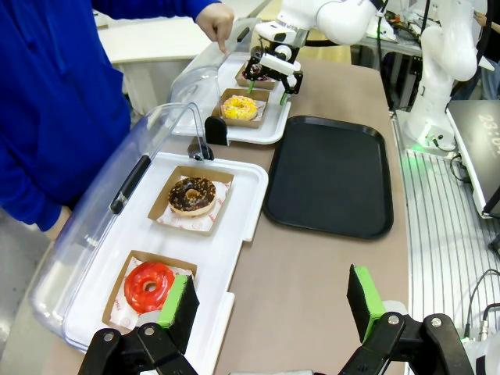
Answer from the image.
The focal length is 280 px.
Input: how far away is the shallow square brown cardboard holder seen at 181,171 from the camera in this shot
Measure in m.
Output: Roughly 0.592 m from the viewpoint.
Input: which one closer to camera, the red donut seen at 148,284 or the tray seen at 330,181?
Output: The red donut is closest.
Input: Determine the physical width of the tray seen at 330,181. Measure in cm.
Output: Probably around 26.8 cm.
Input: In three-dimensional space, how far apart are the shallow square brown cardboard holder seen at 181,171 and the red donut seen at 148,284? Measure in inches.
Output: It's about 10.1 in.
